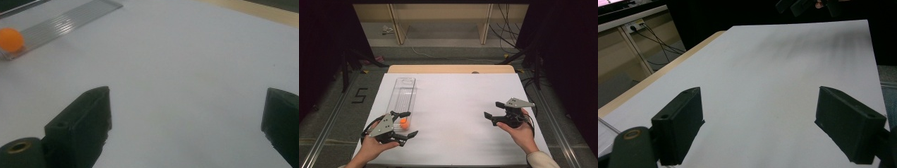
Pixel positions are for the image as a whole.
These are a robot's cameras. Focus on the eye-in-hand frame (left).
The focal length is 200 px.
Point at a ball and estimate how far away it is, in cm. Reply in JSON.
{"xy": [8, 39], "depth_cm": 32.4}
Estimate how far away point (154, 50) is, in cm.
32.4
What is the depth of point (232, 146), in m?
0.200
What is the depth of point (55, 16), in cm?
36.1
